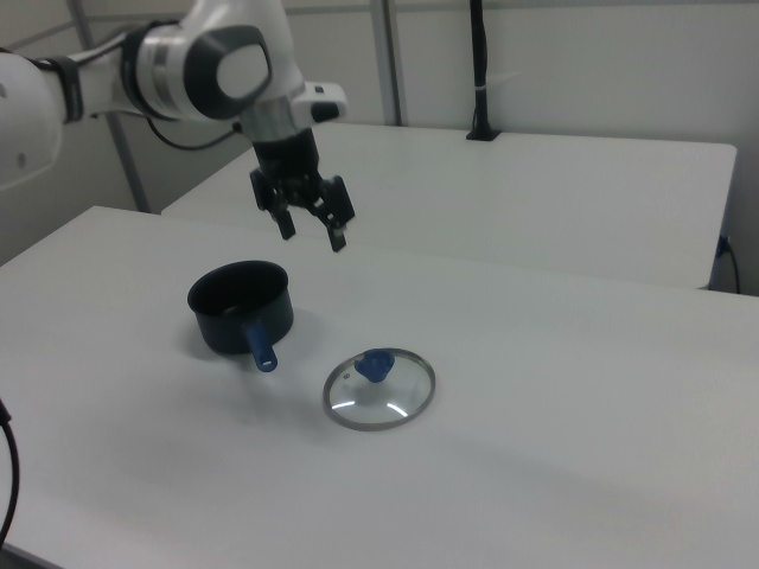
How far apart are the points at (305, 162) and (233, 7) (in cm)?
19.9
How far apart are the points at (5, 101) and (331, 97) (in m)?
0.38
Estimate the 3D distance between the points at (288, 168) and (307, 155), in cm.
2.8
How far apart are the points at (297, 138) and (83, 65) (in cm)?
24.6
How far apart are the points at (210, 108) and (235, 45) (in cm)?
6.8
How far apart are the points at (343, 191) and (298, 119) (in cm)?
10.7
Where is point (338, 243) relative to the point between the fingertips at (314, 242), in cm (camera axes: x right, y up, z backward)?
3.4, -0.4, 4.1
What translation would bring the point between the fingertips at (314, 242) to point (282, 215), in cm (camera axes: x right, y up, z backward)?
-4.4, 3.7, -0.5
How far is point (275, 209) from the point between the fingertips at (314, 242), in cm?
6.8
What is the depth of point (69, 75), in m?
0.72
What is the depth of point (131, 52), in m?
0.76
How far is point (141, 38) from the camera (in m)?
0.76
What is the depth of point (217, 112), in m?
0.75
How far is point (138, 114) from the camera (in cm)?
80.3
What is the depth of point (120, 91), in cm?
77.4
